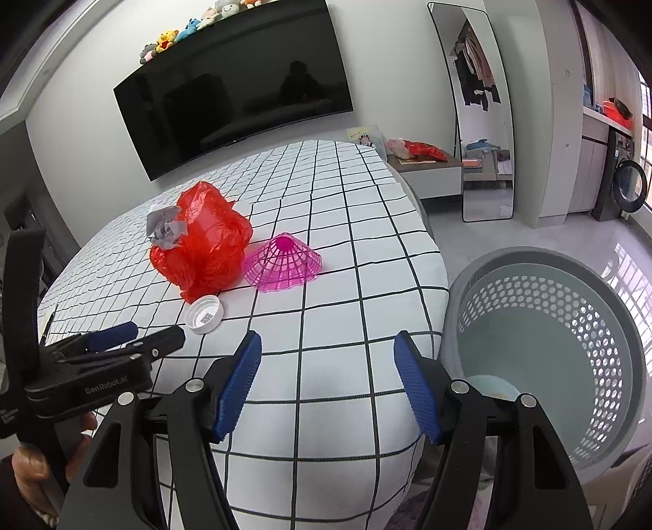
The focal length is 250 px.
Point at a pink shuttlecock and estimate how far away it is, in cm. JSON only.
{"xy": [286, 262], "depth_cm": 25.2}
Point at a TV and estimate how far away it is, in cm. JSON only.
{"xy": [265, 67], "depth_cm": 96.1}
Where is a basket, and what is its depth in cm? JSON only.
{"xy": [533, 319], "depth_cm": 26.2}
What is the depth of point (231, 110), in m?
1.119
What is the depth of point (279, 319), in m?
0.200
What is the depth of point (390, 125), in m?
1.258
